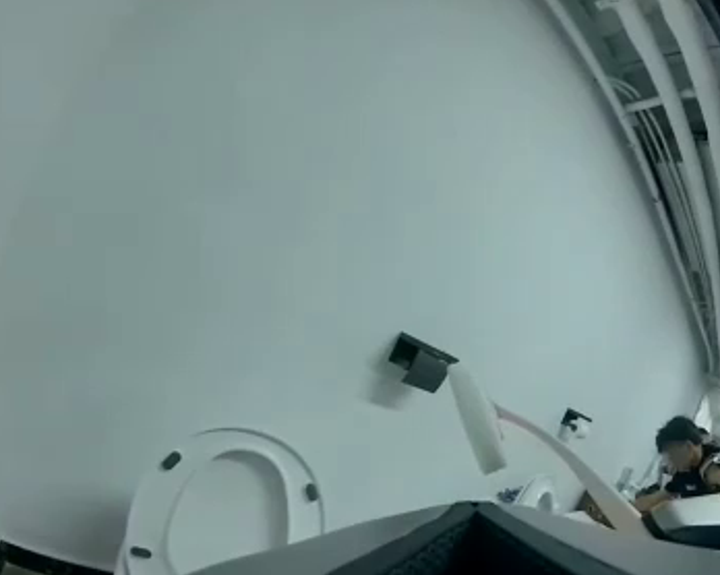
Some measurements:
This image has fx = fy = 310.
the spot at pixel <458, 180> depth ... 100 centimeters
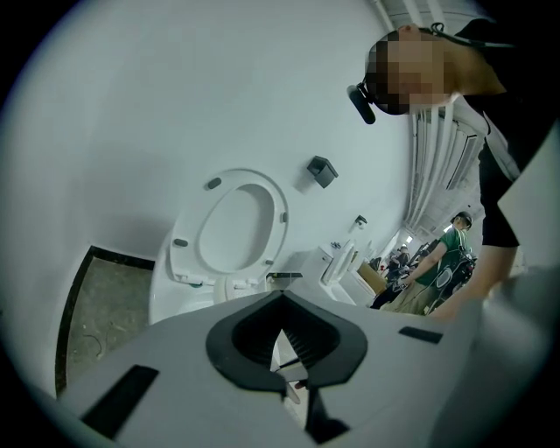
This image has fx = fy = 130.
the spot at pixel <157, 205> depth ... 50 centimeters
